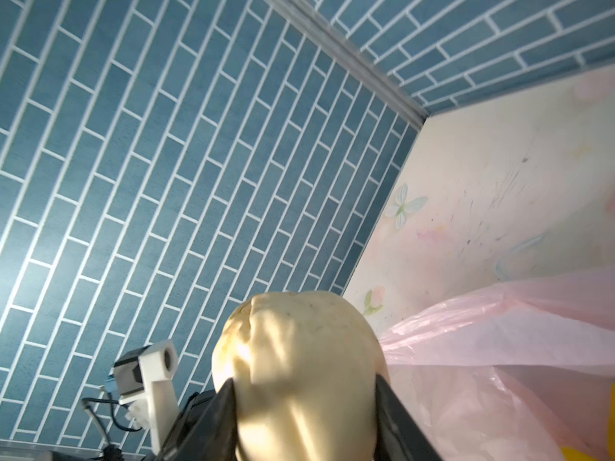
i need the depth for the point at (479, 64) 496 millimetres
i need the depth for the point at (105, 71) 470 millimetres
i need the depth for the point at (336, 336) 86 millimetres
i need the depth for the point at (511, 57) 455 millimetres
i need the depth for the point at (189, 339) 594 millimetres
i need the depth for the point at (25, 273) 470 millimetres
Give me the range from the camera to the point at (484, 87). 537 millimetres
Not the pixel distance, the real one: how far is the point at (484, 87) from the point at (336, 336)? 640 millimetres
